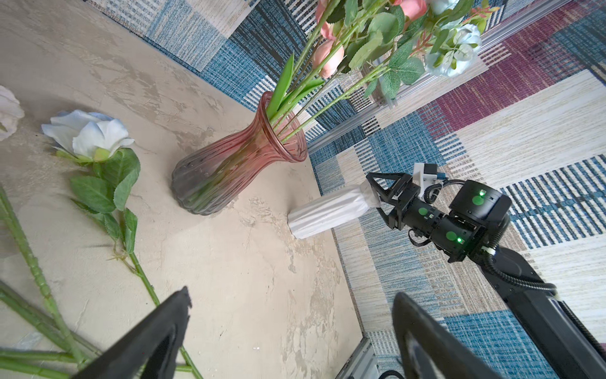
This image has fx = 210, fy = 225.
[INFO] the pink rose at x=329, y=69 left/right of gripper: right
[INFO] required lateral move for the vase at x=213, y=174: left
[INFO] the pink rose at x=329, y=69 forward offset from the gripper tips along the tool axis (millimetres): 231
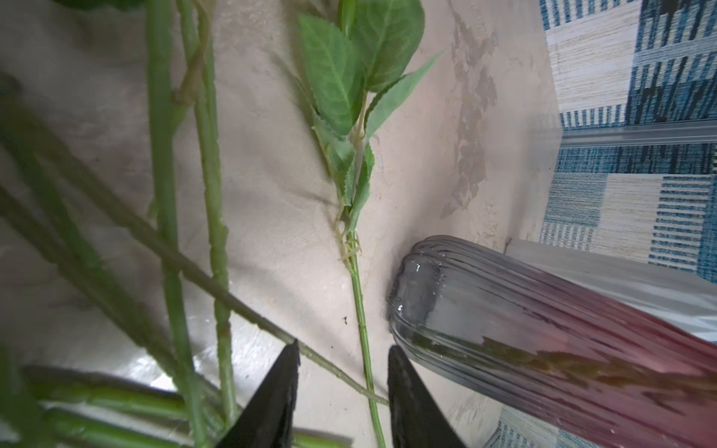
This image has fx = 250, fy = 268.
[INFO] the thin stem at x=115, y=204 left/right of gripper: left
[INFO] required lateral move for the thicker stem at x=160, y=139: left
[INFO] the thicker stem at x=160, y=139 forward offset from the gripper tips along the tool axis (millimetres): 31
